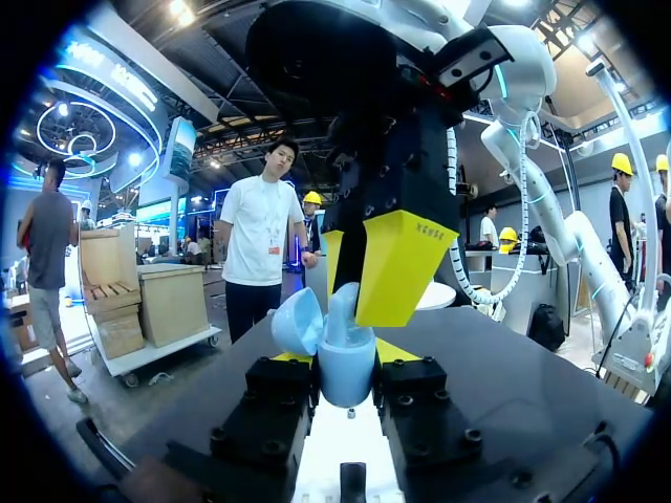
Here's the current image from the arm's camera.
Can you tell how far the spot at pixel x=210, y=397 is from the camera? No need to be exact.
Approx. 0.2 meters
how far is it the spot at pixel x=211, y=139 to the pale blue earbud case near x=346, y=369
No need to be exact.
Approx. 7.1 meters
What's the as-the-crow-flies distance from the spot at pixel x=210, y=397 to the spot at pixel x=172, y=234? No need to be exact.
Approx. 3.3 meters
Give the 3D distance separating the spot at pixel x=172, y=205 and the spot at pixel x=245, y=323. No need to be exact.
Approx. 2.8 meters
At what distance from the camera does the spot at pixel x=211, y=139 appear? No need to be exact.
Approx. 4.9 meters
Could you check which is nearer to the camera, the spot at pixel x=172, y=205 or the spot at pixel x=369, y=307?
The spot at pixel x=369, y=307
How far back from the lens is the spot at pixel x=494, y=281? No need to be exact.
Approx. 1.9 meters
